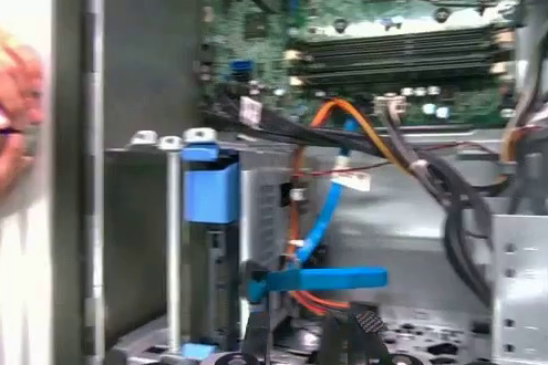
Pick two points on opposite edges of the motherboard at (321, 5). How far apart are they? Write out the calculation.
Real size ≈ 23.8 cm
Edges: (206, 2), (508, 11)
Size in pixels = √((508 − 206)² + (11 − 2)²) = 302 px
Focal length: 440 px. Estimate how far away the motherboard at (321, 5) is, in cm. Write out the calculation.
Depth = focal length × real size ÷ size in pixels = 440 × 23.8 ÷ 302 = 34.7 cm
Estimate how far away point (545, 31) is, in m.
0.301
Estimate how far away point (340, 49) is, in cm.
33.7
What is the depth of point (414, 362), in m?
0.113
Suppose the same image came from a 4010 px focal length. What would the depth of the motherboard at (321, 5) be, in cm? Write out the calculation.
Depth = focal length × real size ÷ size in pixels = 4010 × 23.8 ÷ 302 = 316.0 cm
